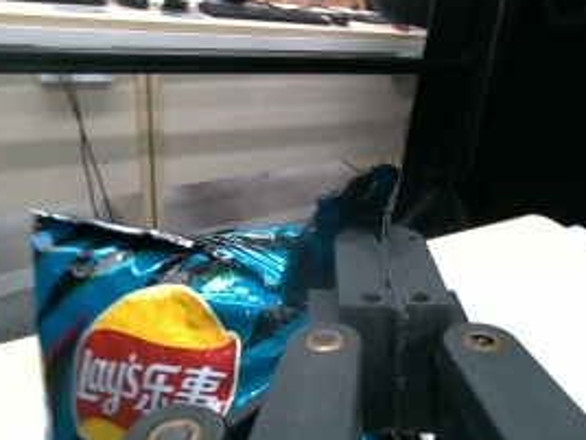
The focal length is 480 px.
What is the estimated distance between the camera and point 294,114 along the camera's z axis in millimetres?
1708

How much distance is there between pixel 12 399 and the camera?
0.345 m

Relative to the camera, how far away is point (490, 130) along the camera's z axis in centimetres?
154.1

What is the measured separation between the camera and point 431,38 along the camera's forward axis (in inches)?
54.10

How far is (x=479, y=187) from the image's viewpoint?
165.1cm

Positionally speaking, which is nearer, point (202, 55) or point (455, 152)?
point (202, 55)

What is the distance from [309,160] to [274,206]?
23.7 centimetres

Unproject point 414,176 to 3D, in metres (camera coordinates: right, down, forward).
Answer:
(0.415, -0.148, 1.596)

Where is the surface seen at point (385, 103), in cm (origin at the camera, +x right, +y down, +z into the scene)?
(38.2, -47.2, 192.9)

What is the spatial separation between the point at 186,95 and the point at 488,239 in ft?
3.583

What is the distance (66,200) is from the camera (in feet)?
4.536

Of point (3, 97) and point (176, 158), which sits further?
point (176, 158)

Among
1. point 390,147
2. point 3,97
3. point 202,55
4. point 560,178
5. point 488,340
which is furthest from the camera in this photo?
point 390,147

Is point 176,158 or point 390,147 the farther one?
point 390,147

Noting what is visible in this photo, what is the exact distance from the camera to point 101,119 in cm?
133.0

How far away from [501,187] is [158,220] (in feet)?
3.805

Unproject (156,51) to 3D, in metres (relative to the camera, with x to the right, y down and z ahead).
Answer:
(-0.269, -0.333, 0.974)

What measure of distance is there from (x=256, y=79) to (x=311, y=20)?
275 mm

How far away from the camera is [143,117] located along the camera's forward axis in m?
1.394

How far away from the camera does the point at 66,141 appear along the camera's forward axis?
51.47 inches

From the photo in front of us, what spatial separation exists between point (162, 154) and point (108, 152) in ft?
0.536

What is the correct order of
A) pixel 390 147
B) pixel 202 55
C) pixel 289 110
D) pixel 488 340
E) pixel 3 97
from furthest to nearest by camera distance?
pixel 390 147 → pixel 289 110 → pixel 3 97 → pixel 202 55 → pixel 488 340

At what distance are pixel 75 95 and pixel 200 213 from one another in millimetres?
656
